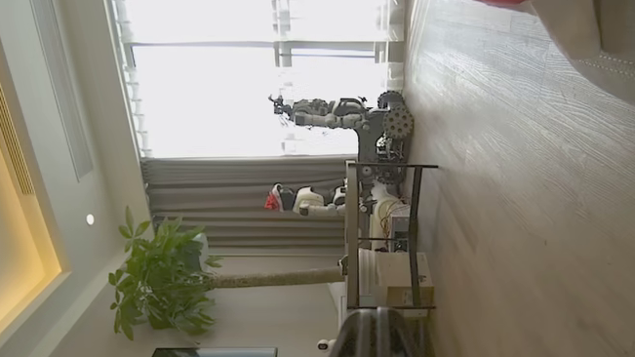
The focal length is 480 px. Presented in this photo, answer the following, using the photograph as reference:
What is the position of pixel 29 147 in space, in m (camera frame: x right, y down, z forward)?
(-1.991, -0.194, 3.658)

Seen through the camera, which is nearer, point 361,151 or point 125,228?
point 361,151

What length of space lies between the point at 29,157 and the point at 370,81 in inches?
101.44

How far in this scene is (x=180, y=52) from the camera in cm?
432.0

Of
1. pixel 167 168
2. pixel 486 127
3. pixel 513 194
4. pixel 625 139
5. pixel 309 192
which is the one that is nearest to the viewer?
pixel 625 139

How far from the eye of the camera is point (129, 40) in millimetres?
4344

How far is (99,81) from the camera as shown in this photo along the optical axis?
435.4 cm

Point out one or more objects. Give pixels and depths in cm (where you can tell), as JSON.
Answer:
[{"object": "metal rack", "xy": [352, 229]}, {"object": "plant", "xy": [161, 281], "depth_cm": 405.6}]

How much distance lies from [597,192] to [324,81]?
3.461 meters

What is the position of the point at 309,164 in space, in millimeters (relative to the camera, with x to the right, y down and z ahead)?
(-60, -106, 4241)

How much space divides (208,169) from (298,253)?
1086 mm

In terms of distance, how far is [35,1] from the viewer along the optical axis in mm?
3903

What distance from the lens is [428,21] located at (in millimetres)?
2893

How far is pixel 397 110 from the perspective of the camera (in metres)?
3.567

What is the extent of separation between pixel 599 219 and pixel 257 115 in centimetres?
371.3

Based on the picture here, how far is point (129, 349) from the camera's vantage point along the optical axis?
144.09 inches

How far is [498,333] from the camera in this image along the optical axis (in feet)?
4.853

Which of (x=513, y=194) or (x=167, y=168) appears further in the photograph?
(x=167, y=168)
